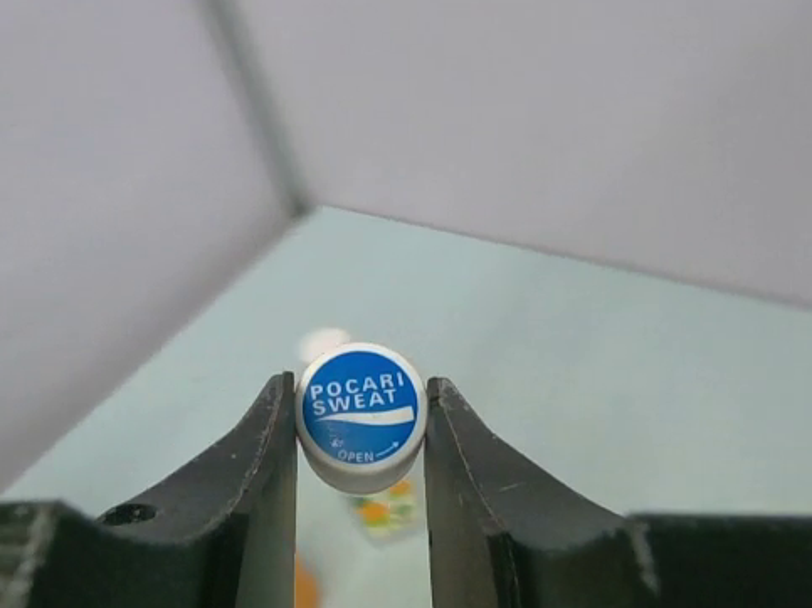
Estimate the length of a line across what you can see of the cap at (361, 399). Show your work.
Actual span ≈ 3.2 cm
Edges: (361, 343), (361, 494)
Span in the image = 494 − 343 = 151 px
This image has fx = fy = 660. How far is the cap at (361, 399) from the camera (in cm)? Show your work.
Depth = focal length × actual span ÷ span in the image = 660 × 3.2 ÷ 151 = 14.0 cm
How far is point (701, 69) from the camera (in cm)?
58.9
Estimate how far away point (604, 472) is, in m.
0.601
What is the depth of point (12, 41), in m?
0.740
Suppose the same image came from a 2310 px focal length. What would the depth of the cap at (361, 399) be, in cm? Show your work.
Depth = focal length × actual span ÷ span in the image = 2310 × 3.2 ÷ 151 = 49.0 cm
